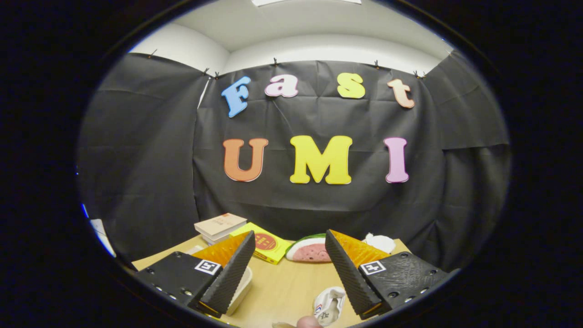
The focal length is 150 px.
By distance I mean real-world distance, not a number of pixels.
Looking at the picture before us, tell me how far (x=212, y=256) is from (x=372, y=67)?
1.388 m

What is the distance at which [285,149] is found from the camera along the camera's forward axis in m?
0.872

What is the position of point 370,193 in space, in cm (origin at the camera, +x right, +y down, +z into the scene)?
(43.6, 17.9, 76.2)

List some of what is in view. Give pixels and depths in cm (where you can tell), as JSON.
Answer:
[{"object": "white shoe", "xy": [329, 304]}, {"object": "watermelon-slice toy", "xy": [309, 248], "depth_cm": 50.5}, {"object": "yellow book", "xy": [266, 248], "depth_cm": 54.5}, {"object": "wooden table", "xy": [282, 282]}]

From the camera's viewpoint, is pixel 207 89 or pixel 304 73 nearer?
pixel 304 73

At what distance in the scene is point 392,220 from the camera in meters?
0.730

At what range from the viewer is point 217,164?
94.5cm

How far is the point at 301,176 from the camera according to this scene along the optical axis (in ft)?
2.776

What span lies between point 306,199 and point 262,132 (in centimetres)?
54.7

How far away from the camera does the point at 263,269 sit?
453 mm

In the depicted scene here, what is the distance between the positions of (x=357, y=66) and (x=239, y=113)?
3.325 ft

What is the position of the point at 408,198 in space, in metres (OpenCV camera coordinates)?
(0.729, 0.239, 0.714)

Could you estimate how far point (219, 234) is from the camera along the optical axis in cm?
56.0

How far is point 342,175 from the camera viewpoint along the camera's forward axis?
80.3cm

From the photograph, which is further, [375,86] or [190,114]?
[190,114]

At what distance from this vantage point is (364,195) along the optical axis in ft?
2.522

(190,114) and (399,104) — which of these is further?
(190,114)

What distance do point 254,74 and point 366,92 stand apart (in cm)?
88.5
